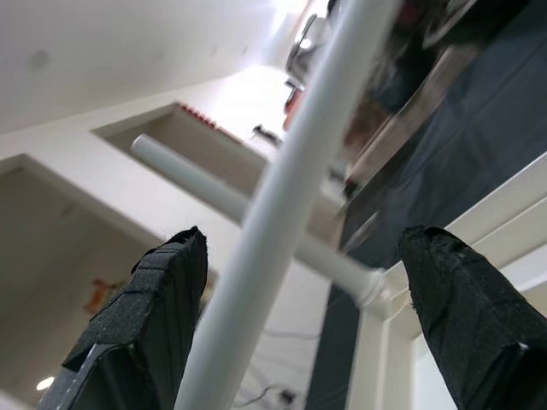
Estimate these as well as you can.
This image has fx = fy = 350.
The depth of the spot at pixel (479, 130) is 50.5cm.
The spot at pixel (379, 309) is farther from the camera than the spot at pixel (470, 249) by 33.9cm.
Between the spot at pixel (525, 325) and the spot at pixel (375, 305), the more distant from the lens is the spot at pixel (375, 305).
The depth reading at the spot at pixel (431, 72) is 96.9cm.
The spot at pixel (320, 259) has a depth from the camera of 45.7cm.
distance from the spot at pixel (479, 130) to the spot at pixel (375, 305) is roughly 30.0cm
